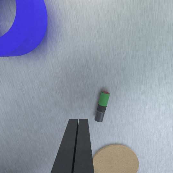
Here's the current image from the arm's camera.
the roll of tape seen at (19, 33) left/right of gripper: Left.
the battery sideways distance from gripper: 27 millimetres right.
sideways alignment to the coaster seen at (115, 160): 55 millimetres right.
